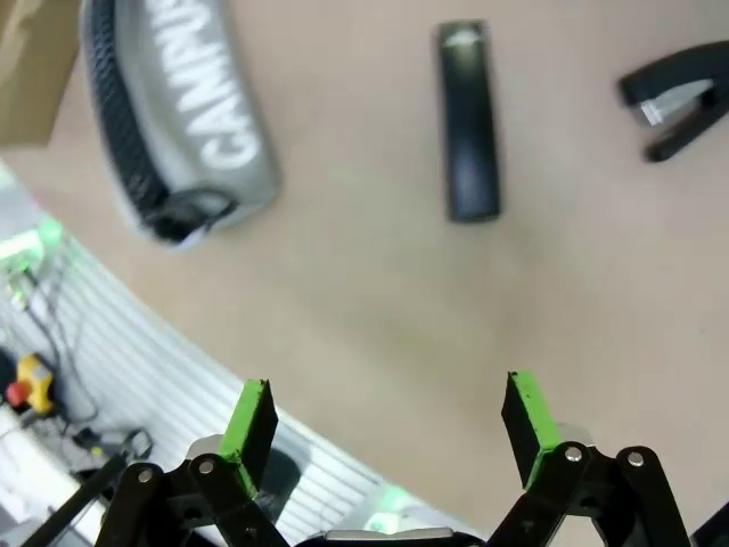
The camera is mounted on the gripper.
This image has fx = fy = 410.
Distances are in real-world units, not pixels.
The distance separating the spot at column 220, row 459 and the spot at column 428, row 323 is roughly 0.20 m.
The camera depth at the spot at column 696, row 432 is 0.26 m.
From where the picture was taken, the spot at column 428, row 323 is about 0.28 m away.
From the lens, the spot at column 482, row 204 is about 0.20 m away.
